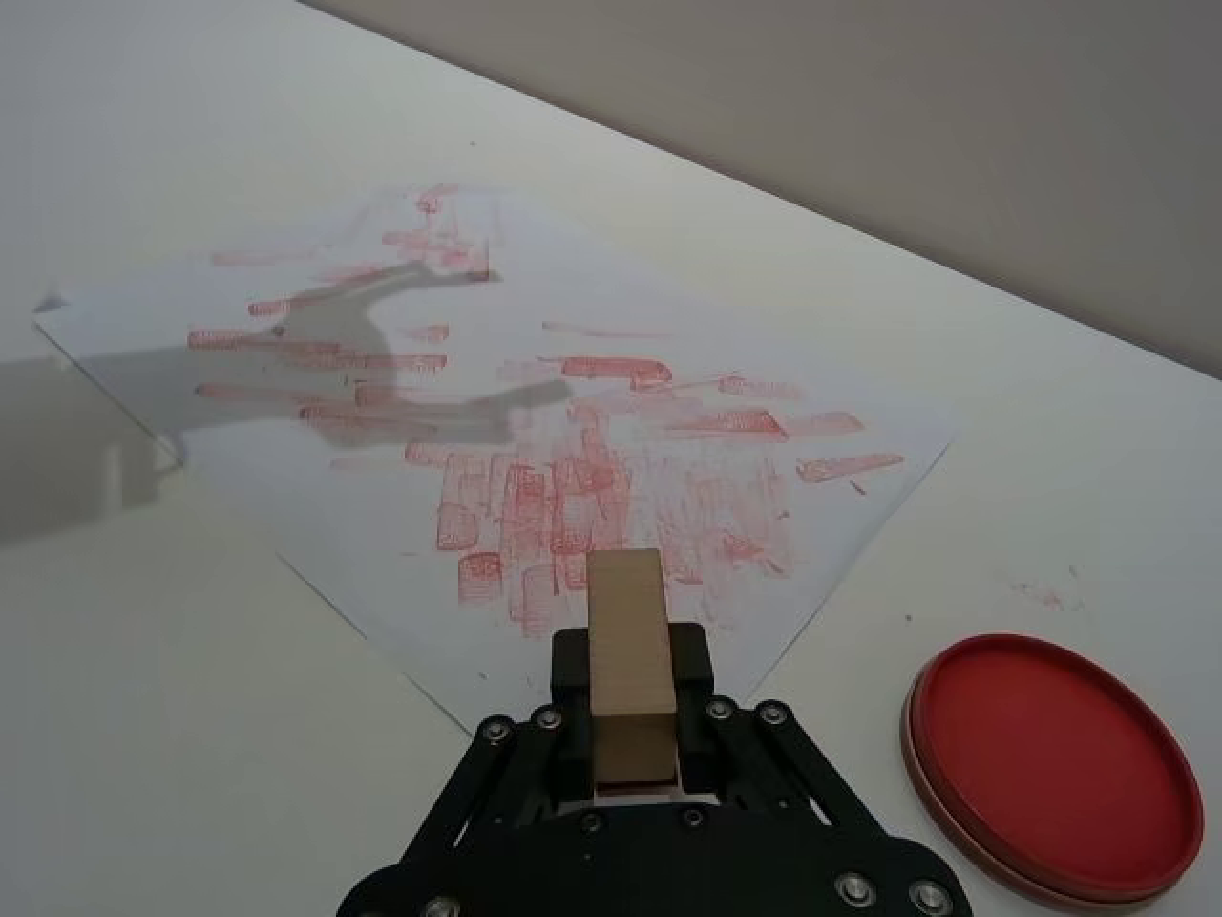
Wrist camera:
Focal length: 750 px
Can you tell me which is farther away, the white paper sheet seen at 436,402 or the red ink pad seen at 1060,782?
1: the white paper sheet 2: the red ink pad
1
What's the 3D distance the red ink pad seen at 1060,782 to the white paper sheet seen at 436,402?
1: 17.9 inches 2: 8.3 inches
2
